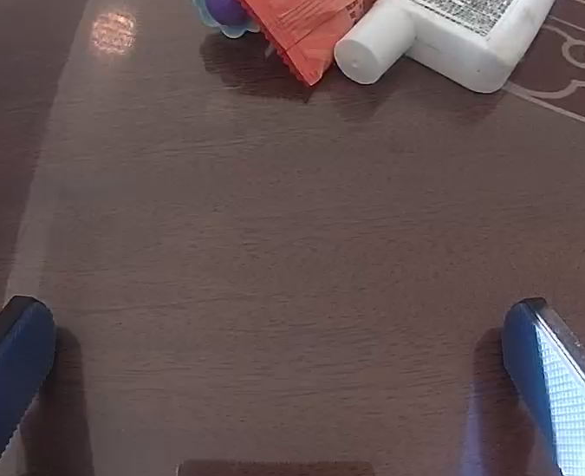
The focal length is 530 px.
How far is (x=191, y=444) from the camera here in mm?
106

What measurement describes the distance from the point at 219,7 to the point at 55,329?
103 millimetres

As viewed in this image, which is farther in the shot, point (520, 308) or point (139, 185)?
point (139, 185)

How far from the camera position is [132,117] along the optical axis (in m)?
0.15

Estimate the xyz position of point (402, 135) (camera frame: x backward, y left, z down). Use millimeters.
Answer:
(-146, -31, -28)

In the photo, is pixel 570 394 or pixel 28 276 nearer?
pixel 570 394

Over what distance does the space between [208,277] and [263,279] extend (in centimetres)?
1.3

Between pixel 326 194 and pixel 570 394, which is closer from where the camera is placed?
pixel 570 394

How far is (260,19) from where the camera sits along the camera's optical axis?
0.471ft

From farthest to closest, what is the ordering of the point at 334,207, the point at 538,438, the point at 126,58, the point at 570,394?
1. the point at 126,58
2. the point at 334,207
3. the point at 538,438
4. the point at 570,394

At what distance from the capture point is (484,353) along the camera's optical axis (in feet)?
0.38

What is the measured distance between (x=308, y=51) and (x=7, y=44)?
0.11 metres

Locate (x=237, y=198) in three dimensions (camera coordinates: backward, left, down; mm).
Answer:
(-135, 14, -10)

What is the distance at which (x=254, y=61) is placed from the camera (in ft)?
0.52

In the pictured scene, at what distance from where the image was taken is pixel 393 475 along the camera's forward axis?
104 millimetres

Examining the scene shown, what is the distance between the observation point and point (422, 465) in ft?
0.34

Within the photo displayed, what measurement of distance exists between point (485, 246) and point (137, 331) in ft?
0.28

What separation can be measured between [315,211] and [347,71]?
0.05 m

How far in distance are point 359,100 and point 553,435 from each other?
0.11 metres

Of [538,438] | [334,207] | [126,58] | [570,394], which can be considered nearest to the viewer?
[570,394]

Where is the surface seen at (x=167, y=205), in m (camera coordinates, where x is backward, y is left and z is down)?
(-0.134, 0.032, -0.008)

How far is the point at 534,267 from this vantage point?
0.416 ft

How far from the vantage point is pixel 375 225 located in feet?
0.43
